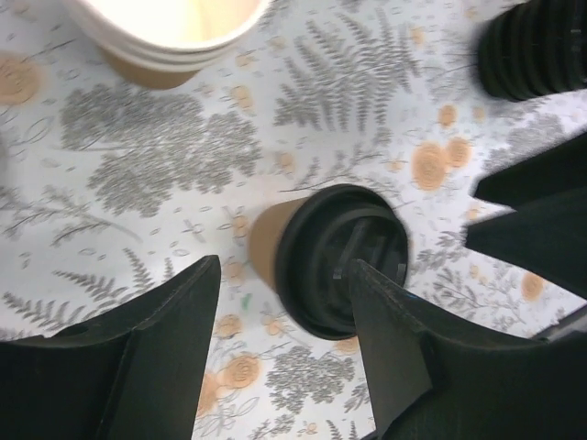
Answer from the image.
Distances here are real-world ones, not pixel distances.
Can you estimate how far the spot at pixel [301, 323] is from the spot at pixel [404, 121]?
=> 22.6 centimetres
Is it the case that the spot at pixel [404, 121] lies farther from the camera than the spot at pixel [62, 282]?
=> yes
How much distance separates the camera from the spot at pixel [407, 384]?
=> 7.7 centimetres
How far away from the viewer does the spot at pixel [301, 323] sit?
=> 19.3 centimetres
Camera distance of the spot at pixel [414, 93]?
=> 33.5 centimetres
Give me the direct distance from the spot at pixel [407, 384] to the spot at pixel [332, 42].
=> 28.6 centimetres
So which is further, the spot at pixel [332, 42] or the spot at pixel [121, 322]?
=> the spot at pixel [332, 42]
